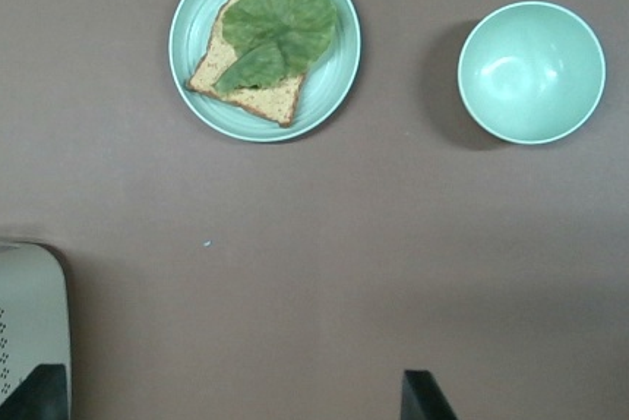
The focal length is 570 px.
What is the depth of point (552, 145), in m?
0.581
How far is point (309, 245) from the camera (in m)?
0.606
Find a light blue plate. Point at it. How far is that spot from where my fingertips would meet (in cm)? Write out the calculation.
Where the fingertips would meet: at (235, 400), depth: about 16.4 cm
Light blue plate: at (329, 81), depth: about 59.2 cm
Forward = object depth - fingertip depth = 59.2 - 16.4 = 42.8 cm
Right of the fingertips: about 7.2 cm
Down from the fingertips: about -17.2 cm
Straight-line distance = sqrt(forward^2 + right^2 + down^2) = sqrt(42.8^2 + 7.2^2 + (-17.2)^2) = 46.7 cm
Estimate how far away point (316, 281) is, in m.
0.605
